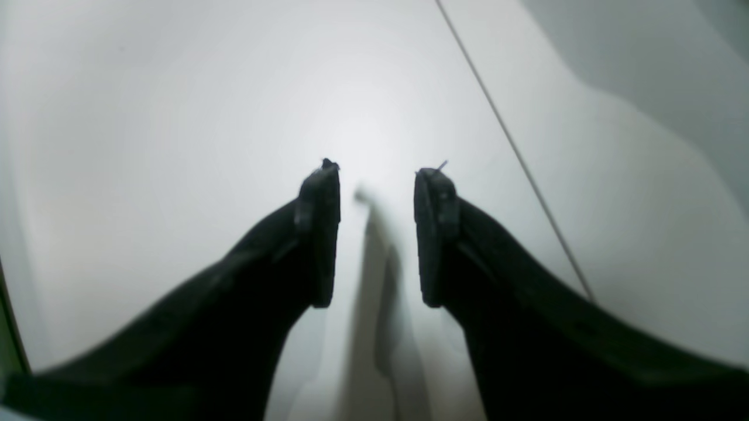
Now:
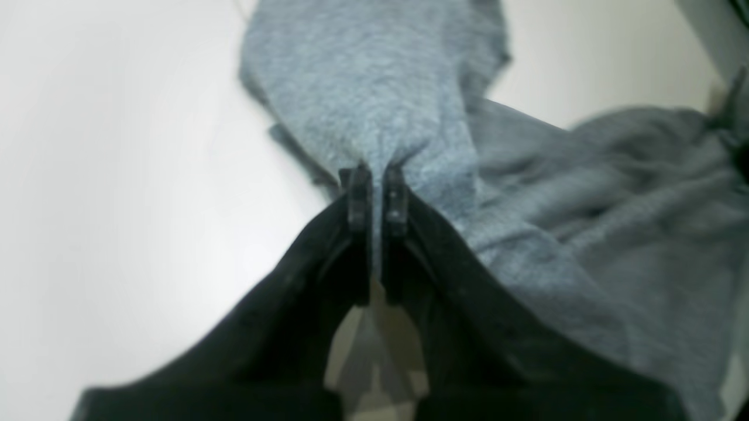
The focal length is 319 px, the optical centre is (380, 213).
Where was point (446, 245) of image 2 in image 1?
on the gripper
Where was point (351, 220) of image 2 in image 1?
on the gripper
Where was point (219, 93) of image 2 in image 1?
out of view
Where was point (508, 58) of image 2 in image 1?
out of view
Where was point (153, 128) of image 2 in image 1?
out of view
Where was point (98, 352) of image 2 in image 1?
[134, 15]
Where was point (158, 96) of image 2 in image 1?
out of view
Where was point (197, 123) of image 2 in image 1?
out of view
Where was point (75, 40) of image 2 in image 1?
out of view
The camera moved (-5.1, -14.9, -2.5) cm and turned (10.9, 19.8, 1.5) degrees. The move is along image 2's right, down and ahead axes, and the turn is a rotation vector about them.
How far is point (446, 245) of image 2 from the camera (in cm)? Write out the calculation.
In image 1: it moves with the camera, so can't triangulate
Depth by eye: about 7.9 cm
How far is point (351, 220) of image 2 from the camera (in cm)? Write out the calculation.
In image 1: it moves with the camera, so can't triangulate
Depth by eye: about 8.9 cm
